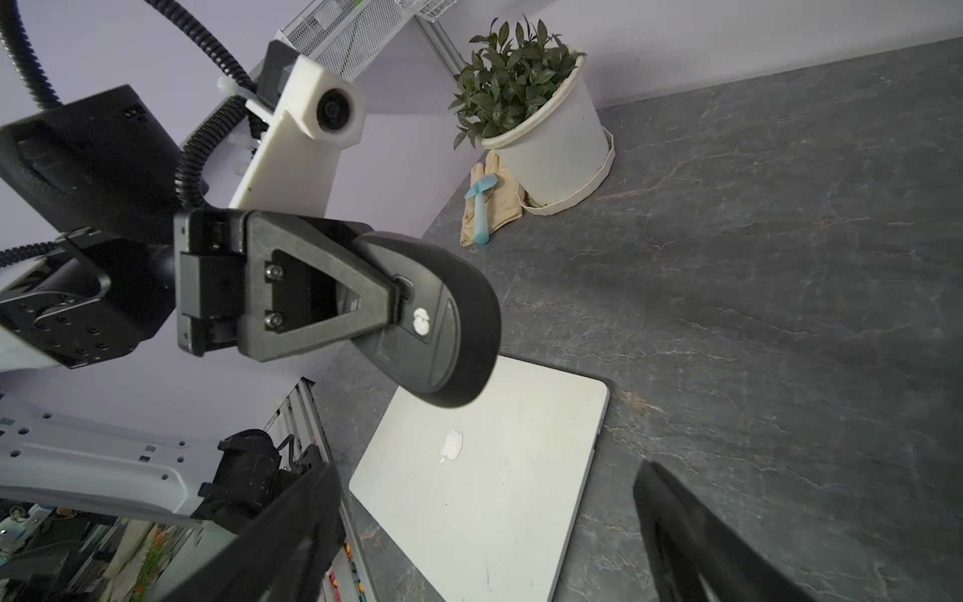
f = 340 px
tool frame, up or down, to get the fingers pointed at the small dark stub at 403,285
up

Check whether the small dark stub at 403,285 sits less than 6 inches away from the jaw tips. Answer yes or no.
yes

